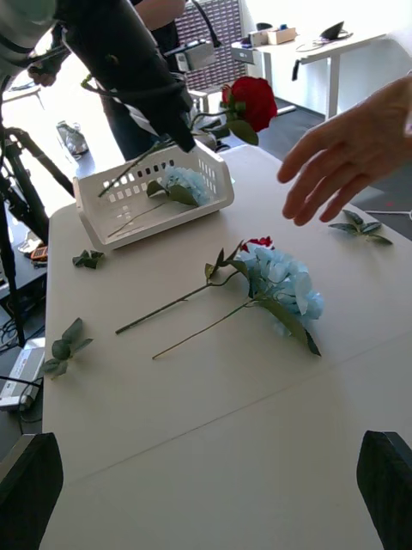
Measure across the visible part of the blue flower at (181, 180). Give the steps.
Physical size ≈ 13.7 cm
Edge pixels: (164, 172), (210, 194)
Apparent size = √((210 − 164)² + (194 − 172)²) = 51 px
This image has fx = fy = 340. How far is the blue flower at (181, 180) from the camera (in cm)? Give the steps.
Depth = focal length × physical size ÷ apparent size = 340 × 13.7 ÷ 51 = 91.3 cm
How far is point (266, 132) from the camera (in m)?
3.277
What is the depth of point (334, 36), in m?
2.461
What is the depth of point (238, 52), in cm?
305.4
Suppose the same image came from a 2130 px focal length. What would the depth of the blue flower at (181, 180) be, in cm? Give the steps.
Depth = focal length × physical size ÷ apparent size = 2130 × 13.7 ÷ 51 = 572.2 cm
